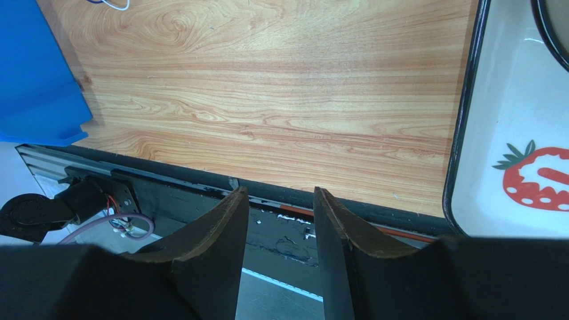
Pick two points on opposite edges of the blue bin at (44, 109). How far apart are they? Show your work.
Real size ~ 15.7 cm
Edges: (46, 22), (46, 144)
Apparent size = 144 - 22 = 122 px
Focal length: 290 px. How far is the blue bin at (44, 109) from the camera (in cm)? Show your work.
Distance = focal length * real size / apparent size = 290 * 15.7 / 122 = 37.3 cm
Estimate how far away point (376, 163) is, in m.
0.24
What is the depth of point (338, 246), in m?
0.08
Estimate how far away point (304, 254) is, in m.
0.34
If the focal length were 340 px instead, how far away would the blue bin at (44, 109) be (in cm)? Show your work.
Distance = focal length * real size / apparent size = 340 * 15.7 / 122 = 43.8 cm
